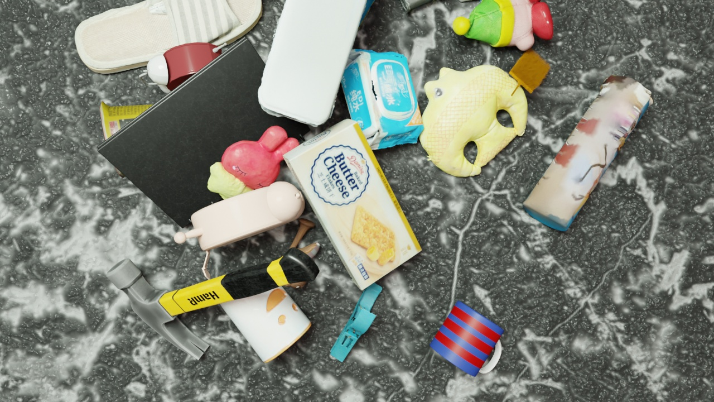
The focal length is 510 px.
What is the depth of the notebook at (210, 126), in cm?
69.2
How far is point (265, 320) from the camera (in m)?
0.663
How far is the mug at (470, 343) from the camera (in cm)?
72.9
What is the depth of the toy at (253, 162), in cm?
69.3
